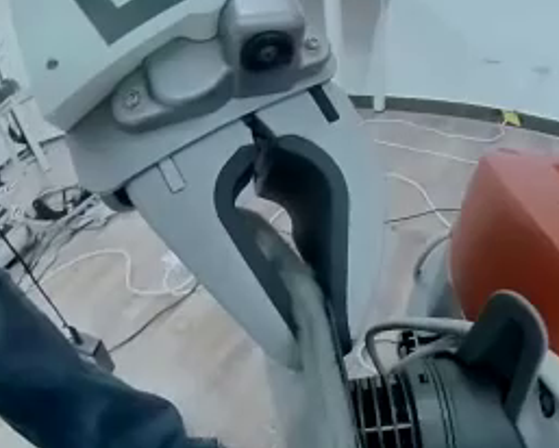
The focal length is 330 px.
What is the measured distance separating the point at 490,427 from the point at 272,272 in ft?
0.336

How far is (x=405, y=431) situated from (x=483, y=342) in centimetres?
4.4

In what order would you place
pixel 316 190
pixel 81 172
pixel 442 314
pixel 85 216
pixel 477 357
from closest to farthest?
pixel 477 357 → pixel 81 172 → pixel 316 190 → pixel 442 314 → pixel 85 216

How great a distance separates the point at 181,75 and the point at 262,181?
0.071 metres

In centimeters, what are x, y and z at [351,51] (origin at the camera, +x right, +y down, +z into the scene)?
(35.4, -98.5, 185.3)

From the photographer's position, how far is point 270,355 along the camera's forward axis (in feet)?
0.410

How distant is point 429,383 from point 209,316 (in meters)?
0.691

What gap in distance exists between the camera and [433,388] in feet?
0.325

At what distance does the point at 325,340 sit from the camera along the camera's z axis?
0.394ft

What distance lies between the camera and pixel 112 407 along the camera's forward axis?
36.1 centimetres

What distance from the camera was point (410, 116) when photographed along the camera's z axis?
5.787ft

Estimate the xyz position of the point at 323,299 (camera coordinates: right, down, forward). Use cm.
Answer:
(1.8, 3.1, 13.5)

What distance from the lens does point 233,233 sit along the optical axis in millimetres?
127

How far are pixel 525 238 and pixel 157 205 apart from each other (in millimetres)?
141

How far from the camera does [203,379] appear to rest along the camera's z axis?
23.64 inches

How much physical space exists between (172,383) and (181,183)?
0.611 m

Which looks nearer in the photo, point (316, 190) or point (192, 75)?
point (192, 75)

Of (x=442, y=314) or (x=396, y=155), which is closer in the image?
(x=442, y=314)

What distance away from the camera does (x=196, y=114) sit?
0.127 metres

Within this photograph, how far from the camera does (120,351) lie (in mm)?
731

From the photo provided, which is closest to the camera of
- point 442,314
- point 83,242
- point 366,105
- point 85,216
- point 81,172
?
point 81,172

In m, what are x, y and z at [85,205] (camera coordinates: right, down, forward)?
(-0.836, -0.118, 1.446)

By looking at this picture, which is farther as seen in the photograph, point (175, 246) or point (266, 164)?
point (266, 164)
